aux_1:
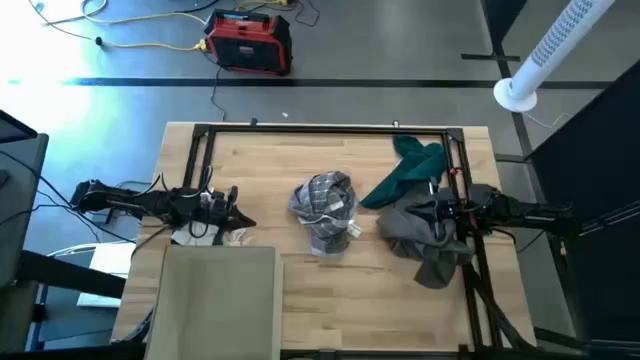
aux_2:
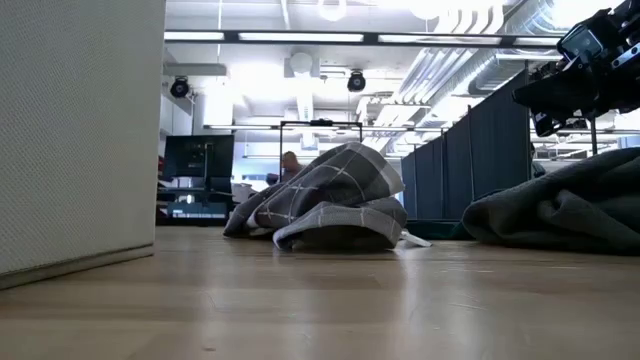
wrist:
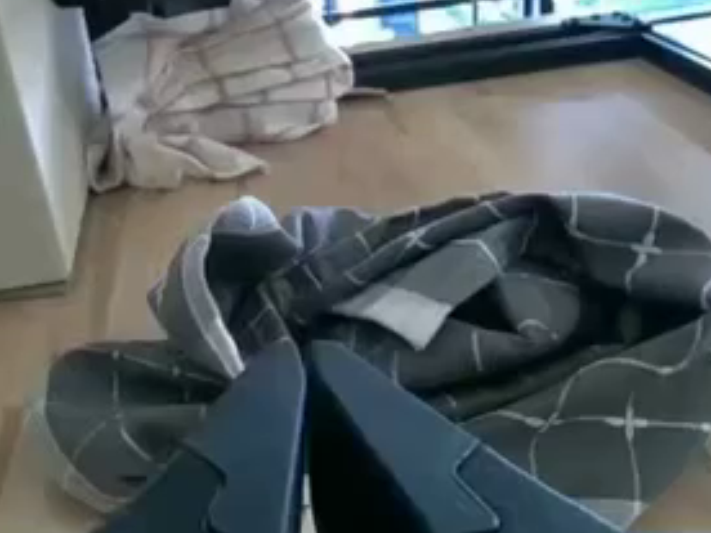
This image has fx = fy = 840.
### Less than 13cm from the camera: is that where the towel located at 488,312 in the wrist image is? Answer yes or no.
No

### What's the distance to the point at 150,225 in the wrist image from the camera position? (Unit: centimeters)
54.7cm

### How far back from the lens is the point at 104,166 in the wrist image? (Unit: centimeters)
62.1cm

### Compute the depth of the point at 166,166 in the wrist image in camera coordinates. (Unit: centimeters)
60.5cm

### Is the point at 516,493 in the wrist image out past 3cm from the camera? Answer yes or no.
Yes

